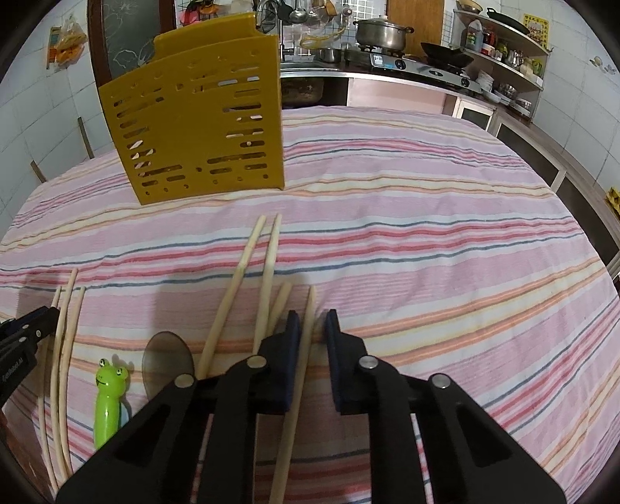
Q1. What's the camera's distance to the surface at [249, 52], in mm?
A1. 114 mm

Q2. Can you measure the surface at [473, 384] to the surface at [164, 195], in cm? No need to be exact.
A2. 28 cm

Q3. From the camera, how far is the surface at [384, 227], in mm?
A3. 167 mm

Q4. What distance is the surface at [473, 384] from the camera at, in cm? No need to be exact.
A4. 10 cm

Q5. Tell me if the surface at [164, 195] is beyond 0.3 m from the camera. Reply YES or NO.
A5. NO

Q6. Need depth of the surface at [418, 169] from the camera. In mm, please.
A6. 221 mm

